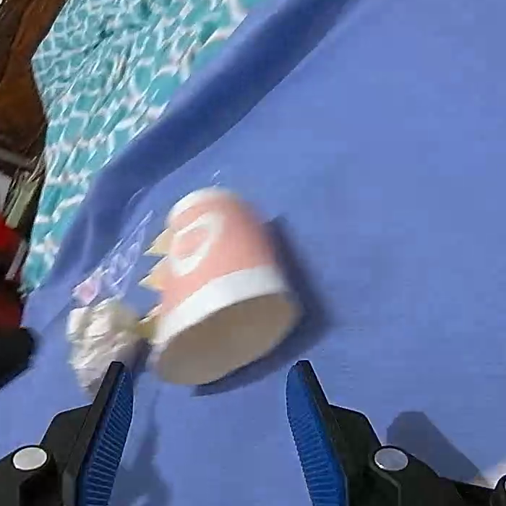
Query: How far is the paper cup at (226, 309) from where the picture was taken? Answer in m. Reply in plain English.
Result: The estimated depth of the paper cup at (226, 309) from the camera is 0.178 m.
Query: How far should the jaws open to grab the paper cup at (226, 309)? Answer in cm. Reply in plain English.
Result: The real width of the paper cup at (226, 309) is roughly 5.9 cm.
